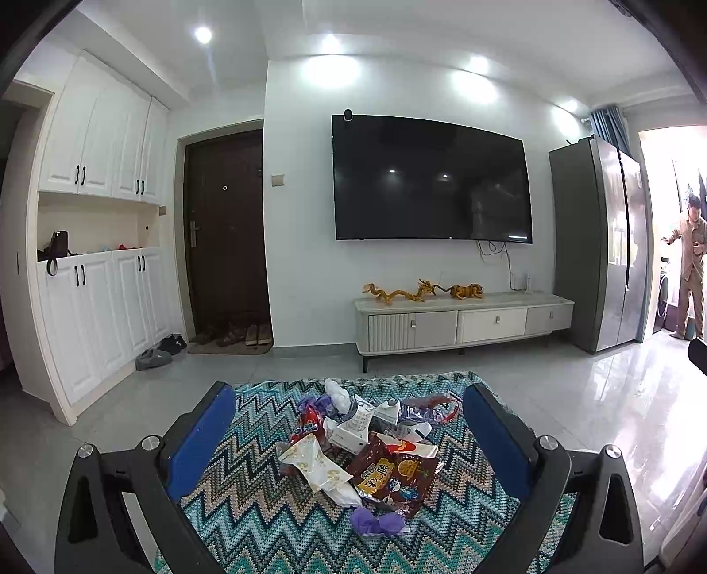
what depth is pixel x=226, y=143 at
approx. 2.16 metres
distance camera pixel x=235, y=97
approx. 1.87 metres
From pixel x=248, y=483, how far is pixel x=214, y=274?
approx. 2.39 metres
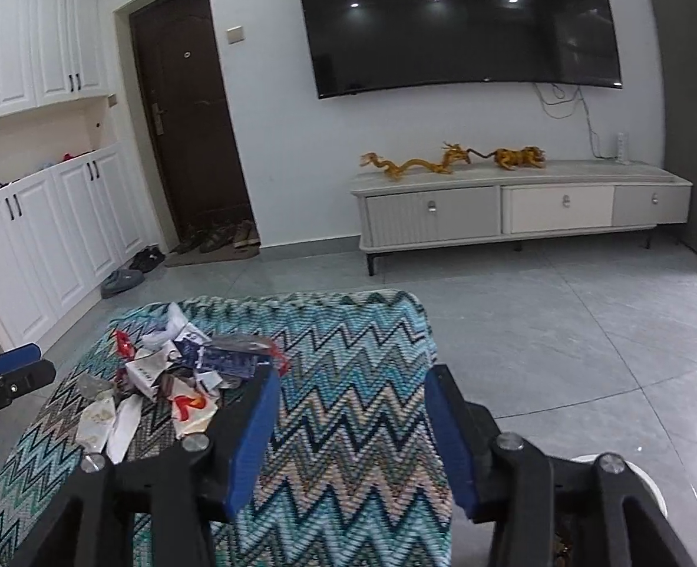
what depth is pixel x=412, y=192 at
approx. 1.44 metres
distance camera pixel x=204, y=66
approx. 2.03 metres
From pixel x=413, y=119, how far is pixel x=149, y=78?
approx. 2.04 metres
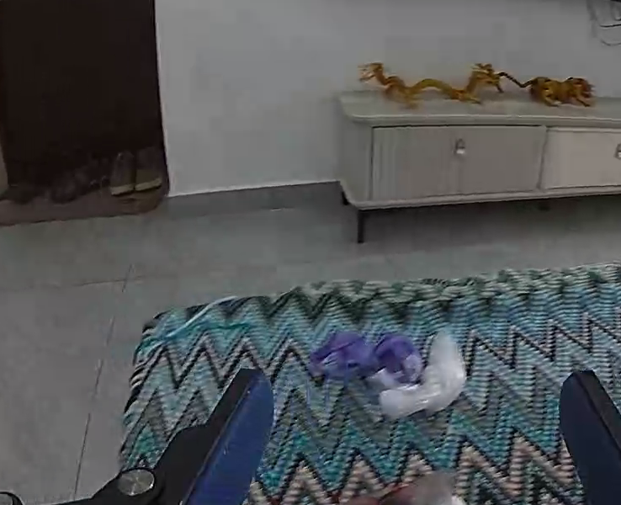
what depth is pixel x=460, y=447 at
approx. 0.36 metres
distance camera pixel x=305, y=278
approx. 1.45 metres
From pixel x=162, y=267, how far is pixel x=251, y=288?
approx. 0.32 metres
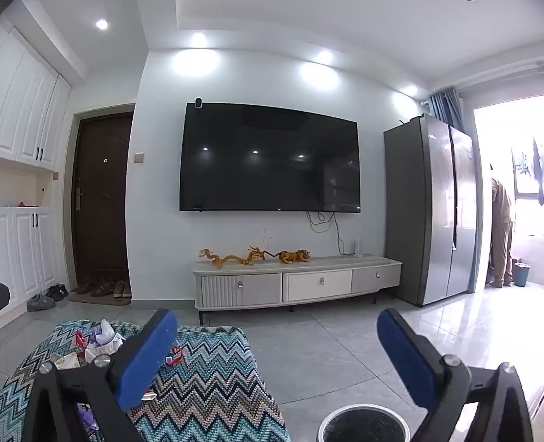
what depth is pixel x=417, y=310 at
approx. 1.66 metres
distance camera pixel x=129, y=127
approx. 2.15 metres
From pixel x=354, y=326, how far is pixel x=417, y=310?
approx. 0.66 metres
